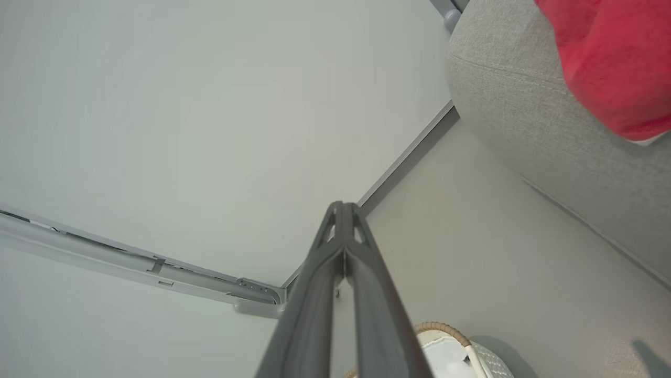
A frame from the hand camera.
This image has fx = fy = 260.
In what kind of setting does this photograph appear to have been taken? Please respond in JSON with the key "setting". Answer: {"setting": "indoor room"}
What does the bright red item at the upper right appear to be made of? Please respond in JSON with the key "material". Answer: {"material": "fabric"}
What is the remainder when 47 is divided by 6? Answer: The remainder is 5.
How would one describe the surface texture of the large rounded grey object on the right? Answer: Finely woven and heathered
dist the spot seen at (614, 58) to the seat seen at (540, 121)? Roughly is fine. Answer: It's about 11 cm.
